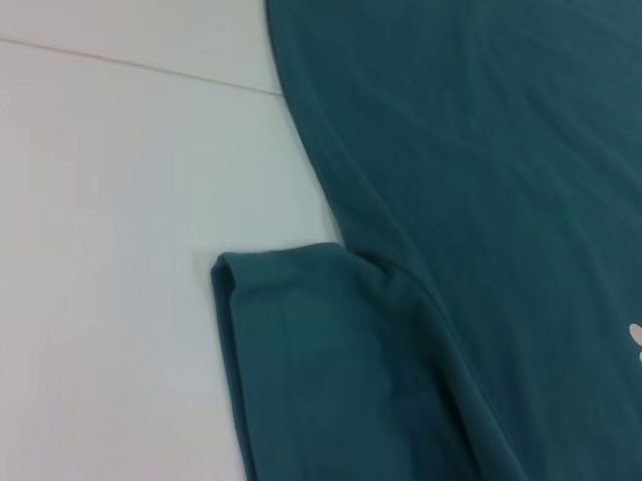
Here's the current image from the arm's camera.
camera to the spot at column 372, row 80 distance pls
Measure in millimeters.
Approximately 390 mm
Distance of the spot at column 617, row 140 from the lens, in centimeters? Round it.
Approximately 44 cm
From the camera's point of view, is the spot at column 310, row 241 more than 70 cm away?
No
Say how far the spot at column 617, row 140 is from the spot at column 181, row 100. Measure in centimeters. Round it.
Approximately 30 cm
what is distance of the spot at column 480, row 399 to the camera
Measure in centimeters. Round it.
Approximately 26 cm
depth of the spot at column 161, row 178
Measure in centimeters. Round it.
Approximately 30 cm
